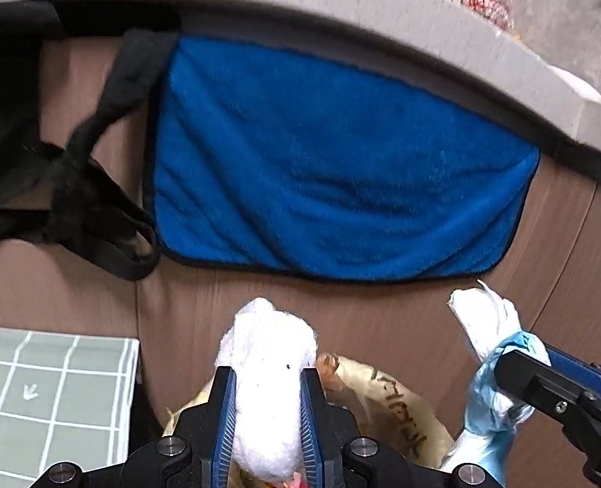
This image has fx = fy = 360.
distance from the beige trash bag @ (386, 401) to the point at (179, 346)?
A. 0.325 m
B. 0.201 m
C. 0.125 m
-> B
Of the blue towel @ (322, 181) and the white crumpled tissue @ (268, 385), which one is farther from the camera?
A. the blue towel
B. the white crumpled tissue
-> A
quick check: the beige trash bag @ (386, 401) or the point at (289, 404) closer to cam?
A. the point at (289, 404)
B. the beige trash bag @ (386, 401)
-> A
